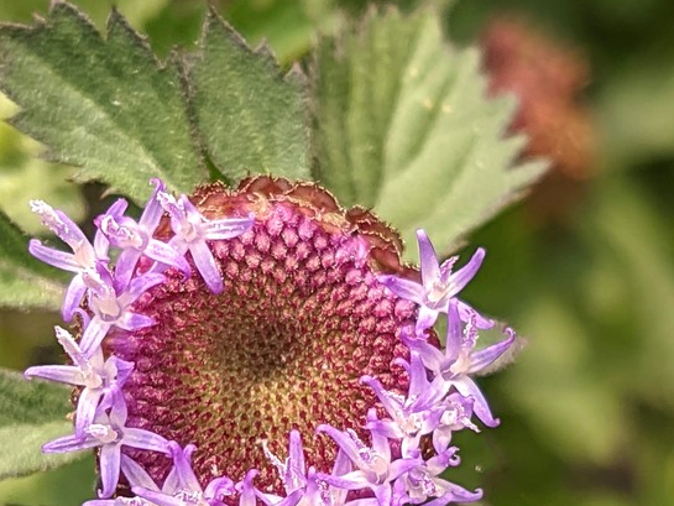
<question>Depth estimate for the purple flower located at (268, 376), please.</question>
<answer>9.0 centimetres</answer>
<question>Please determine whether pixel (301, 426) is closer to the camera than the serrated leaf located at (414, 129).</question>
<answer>yes</answer>
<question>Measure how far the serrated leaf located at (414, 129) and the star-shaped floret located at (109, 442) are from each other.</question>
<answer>3.3 centimetres</answer>
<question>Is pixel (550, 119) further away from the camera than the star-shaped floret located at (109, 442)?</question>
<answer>yes</answer>
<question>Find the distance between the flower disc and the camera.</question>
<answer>9.1 centimetres</answer>
